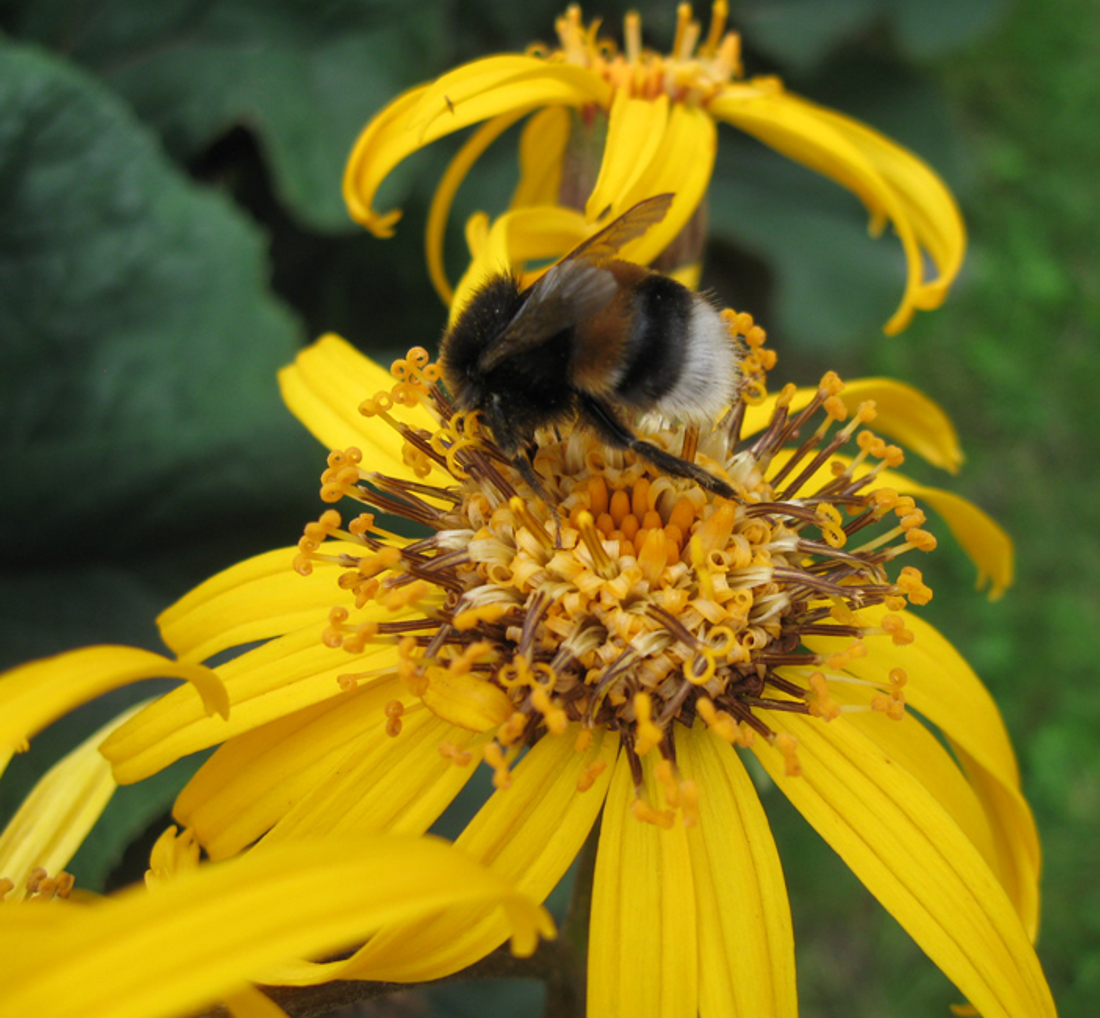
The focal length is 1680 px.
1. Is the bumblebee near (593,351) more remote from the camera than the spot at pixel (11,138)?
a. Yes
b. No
b
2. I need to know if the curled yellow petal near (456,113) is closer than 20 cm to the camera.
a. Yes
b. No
a
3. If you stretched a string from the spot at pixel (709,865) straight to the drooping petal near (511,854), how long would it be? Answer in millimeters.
10 mm.
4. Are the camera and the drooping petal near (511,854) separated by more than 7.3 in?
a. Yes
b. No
b
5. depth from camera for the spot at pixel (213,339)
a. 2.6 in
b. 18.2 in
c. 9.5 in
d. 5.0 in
d
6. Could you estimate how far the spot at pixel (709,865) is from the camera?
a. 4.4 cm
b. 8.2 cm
b
